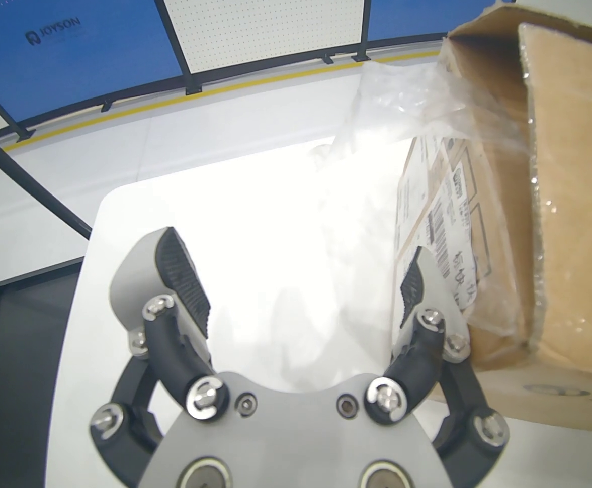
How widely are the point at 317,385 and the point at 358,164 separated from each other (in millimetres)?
277

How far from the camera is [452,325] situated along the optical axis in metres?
0.084

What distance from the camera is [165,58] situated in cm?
172.1

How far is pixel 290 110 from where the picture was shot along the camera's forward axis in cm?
165.9

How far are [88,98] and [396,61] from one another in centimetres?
252.8

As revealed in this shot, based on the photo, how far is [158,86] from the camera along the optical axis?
6.103 feet

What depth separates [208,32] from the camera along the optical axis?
5.481 ft

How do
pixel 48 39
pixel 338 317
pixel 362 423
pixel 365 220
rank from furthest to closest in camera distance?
pixel 48 39 → pixel 365 220 → pixel 338 317 → pixel 362 423

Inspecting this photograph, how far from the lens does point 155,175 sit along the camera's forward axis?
1370mm

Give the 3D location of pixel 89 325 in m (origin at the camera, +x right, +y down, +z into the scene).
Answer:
(-0.207, 0.082, 0.233)

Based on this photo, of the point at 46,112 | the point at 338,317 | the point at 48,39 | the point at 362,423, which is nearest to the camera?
the point at 362,423

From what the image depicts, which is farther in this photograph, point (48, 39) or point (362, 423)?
point (48, 39)

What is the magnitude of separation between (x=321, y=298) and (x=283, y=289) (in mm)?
38

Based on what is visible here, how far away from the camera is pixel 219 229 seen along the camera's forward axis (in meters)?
0.289

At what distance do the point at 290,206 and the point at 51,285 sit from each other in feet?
2.159

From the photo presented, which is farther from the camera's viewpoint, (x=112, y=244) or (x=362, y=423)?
(x=112, y=244)

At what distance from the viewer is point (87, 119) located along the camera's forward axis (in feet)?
6.035

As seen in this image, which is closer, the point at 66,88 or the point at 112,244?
the point at 112,244

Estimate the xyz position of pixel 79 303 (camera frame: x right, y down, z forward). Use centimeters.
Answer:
(-23.0, 6.3, 24.7)

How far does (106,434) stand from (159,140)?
6.295ft

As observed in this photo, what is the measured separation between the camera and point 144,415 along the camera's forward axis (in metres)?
0.072

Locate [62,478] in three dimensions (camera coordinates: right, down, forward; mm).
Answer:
(-181, 181, 165)

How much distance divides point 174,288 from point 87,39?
2.416 m
